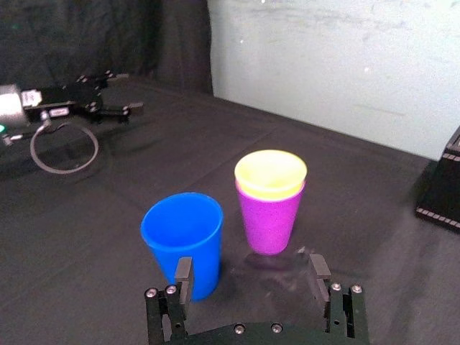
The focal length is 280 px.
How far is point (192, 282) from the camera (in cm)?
16.5
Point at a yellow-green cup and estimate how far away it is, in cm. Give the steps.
Position in the image: (267, 174)
Endpoints: (235, 175), (305, 175)
Size in pixels = 305 − 235 = 70 px
Actual size ≈ 6.1 cm
Depth = focal length × actual size ÷ size in pixels = 280 × 6.1 ÷ 70 = 24.4 cm
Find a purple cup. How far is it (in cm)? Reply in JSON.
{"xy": [269, 219], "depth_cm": 25.2}
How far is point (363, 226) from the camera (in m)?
0.32
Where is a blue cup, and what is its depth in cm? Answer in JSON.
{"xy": [181, 226], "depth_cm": 26.5}
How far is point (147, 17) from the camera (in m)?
0.82
